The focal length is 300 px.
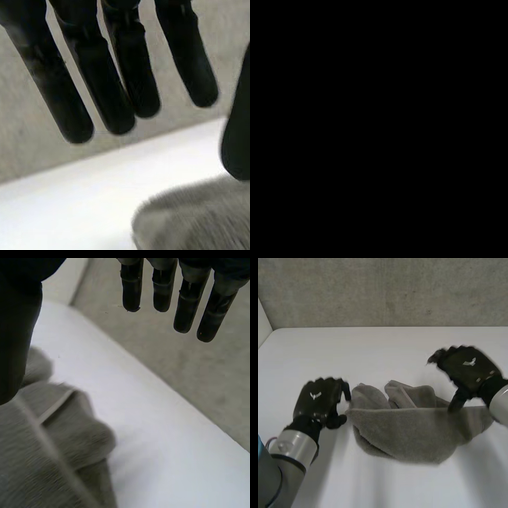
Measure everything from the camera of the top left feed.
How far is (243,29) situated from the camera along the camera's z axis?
0.813 metres

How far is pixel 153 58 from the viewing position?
76.1 centimetres

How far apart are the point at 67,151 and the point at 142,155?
0.600 feet

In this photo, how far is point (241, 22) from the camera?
2.659ft

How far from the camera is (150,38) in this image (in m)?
0.754

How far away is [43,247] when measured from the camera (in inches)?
16.14

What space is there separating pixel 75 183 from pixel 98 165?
8.3 centimetres

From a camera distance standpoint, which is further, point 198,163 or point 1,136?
point 1,136

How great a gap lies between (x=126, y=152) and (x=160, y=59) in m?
0.250

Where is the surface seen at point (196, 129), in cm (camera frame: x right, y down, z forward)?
(18.4, 1.2, 76.4)

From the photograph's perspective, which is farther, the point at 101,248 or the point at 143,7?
the point at 143,7

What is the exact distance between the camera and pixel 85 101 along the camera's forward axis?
0.733 m

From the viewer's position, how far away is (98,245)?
381 mm

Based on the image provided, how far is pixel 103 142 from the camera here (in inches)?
29.52

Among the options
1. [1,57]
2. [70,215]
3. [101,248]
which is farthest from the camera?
[1,57]

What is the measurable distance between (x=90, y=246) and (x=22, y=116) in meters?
0.404

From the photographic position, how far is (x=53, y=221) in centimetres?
47.3

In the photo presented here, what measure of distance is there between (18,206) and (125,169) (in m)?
0.203

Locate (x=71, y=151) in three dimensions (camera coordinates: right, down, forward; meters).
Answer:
(-0.124, 0.063, 0.733)

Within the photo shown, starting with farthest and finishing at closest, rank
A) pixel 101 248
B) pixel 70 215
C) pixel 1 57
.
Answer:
pixel 1 57
pixel 70 215
pixel 101 248

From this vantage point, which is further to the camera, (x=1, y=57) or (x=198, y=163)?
(x=1, y=57)

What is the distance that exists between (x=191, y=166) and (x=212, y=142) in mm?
128

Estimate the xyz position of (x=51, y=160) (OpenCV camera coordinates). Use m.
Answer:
(-0.168, 0.083, 0.724)
